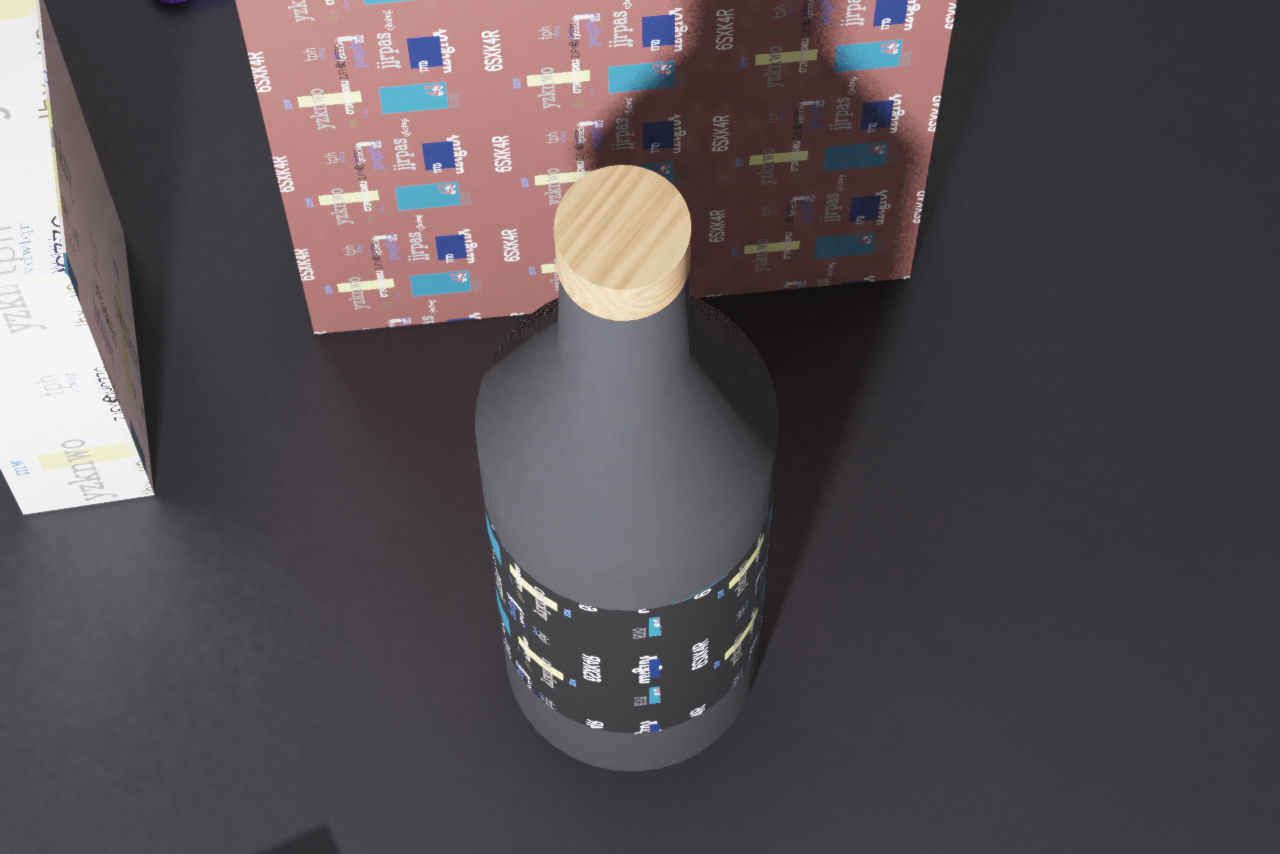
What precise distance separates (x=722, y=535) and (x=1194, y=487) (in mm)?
249

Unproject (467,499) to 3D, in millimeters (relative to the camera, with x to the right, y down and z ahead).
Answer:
(-53, 22, 1049)

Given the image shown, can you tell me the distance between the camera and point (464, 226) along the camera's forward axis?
1006 millimetres

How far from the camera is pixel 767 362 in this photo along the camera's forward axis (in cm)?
106.5

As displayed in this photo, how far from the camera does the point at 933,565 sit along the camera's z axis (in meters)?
1.040

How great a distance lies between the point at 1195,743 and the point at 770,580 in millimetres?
135

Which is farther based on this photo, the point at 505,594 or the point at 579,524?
the point at 505,594

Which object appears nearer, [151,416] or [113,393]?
[113,393]

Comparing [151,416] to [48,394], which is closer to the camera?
[48,394]

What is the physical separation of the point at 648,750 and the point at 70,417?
192mm

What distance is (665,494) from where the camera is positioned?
0.828 m

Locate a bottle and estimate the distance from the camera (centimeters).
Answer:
[628, 488], 82.5 centimeters

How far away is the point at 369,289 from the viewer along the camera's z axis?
104.1cm

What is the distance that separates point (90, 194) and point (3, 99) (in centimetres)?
7.9

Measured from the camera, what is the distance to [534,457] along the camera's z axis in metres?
0.831

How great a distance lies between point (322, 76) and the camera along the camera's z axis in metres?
0.911

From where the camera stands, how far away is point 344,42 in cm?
89.4

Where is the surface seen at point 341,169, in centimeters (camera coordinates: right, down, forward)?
(-8.4, -7.2, 96.3)
